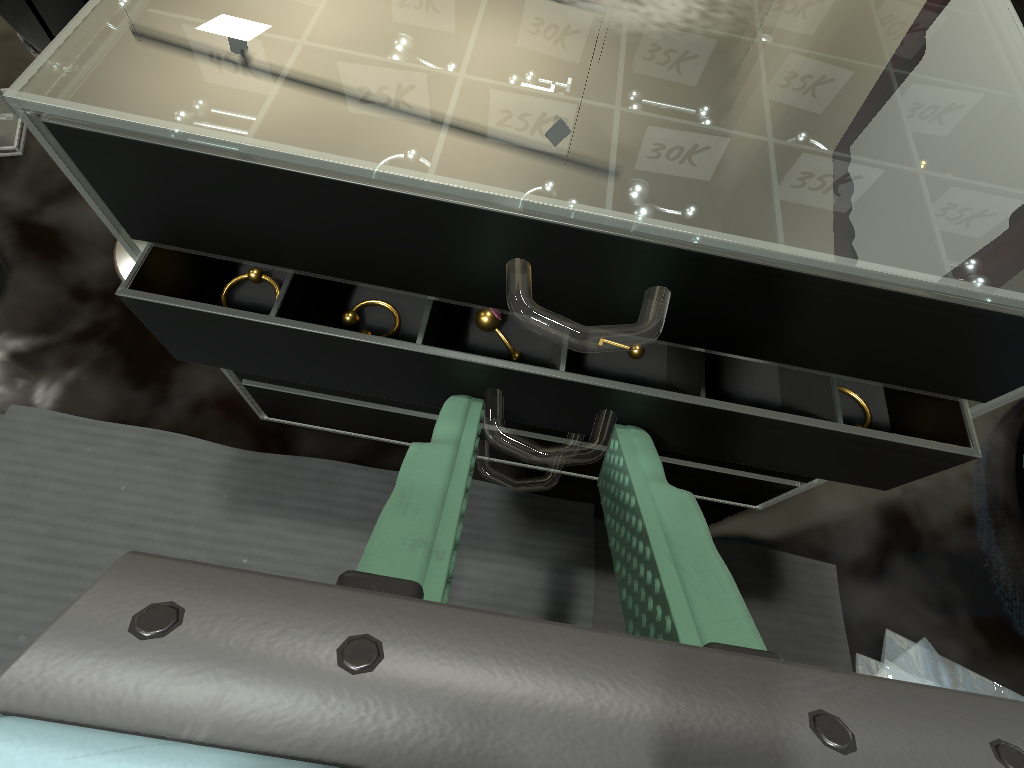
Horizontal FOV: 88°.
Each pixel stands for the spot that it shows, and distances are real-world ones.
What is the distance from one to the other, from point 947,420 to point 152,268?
0.715ft

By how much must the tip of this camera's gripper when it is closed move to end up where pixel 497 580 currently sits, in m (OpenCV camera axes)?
(-0.015, 0.064, 0.066)

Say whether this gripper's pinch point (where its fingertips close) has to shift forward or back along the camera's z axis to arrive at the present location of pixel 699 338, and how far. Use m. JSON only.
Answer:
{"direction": "back", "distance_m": 0.019}

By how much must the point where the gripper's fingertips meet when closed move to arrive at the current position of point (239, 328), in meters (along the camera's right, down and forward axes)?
(-0.078, -0.030, -0.016)

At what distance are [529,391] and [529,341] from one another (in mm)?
28

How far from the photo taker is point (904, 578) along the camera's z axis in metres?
0.239

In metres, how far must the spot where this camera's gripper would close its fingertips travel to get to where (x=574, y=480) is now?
0.096

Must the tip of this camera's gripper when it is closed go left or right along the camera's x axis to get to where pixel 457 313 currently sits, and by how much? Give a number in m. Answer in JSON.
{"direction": "left", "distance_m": 0.026}

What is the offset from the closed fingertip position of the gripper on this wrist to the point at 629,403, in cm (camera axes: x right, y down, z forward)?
(2.2, -1.1, -1.1)

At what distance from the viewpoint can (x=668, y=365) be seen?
0.546 feet

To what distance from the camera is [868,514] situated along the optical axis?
0.251m

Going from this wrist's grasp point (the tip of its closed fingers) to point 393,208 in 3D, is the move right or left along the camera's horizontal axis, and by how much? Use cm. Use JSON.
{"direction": "left", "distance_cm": 3.3}

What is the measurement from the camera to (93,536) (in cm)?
20.7

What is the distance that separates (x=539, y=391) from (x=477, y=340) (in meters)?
0.033

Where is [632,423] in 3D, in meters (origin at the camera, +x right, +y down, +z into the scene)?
(0.034, 0.011, 0.151)

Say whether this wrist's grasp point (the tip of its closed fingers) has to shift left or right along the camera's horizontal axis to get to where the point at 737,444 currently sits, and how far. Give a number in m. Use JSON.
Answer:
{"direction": "right", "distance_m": 0.056}

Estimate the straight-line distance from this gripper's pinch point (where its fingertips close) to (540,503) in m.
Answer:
0.089

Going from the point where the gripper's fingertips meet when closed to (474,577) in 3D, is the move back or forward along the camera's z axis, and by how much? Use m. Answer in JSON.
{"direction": "forward", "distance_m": 0.065}

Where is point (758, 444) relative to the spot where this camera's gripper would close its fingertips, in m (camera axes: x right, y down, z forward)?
(0.061, 0.001, -0.001)

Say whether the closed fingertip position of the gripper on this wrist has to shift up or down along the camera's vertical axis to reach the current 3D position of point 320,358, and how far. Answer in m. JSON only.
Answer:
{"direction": "up", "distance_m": 0.023}
